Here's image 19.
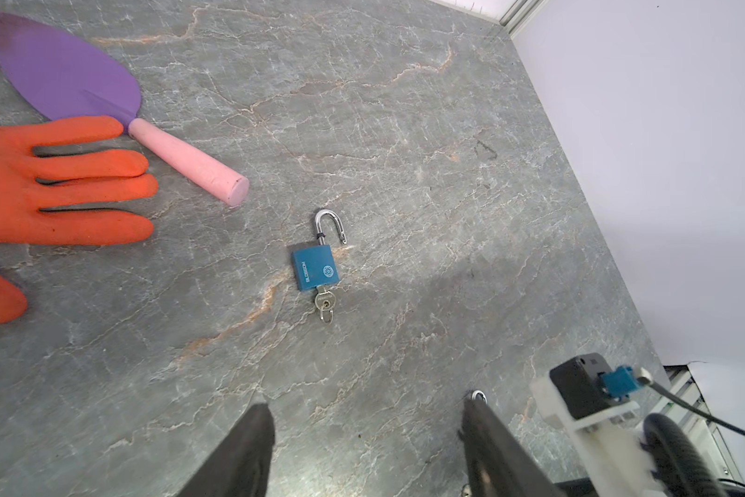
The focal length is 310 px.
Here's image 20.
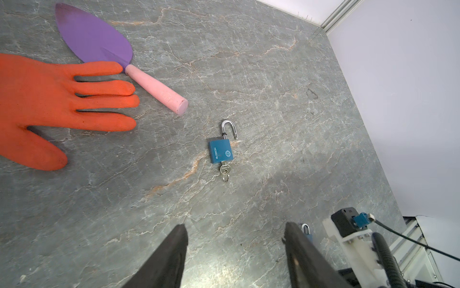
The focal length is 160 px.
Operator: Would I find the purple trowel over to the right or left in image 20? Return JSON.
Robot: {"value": "left"}
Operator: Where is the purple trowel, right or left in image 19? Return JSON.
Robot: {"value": "left"}
